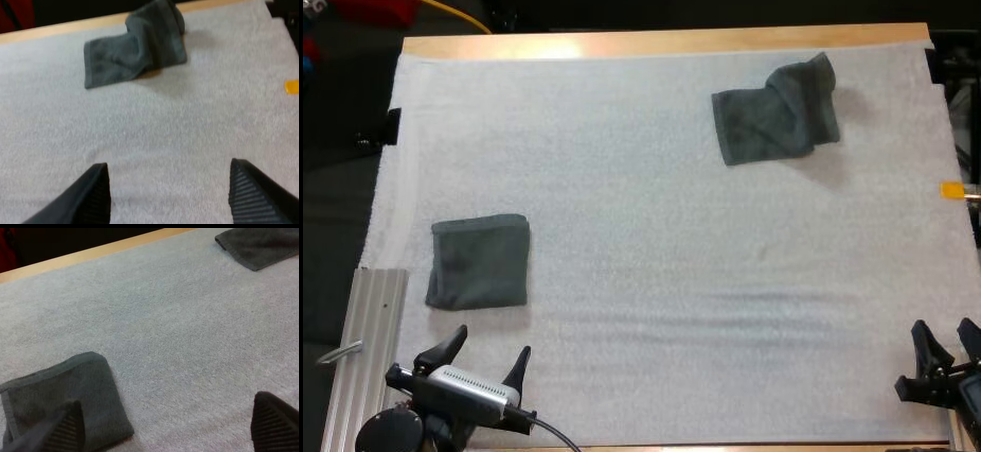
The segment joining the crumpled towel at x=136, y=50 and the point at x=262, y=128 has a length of 263 millimeters.
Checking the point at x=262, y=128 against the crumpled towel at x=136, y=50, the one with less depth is the point at x=262, y=128.
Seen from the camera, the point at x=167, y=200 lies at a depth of 360 millimeters.
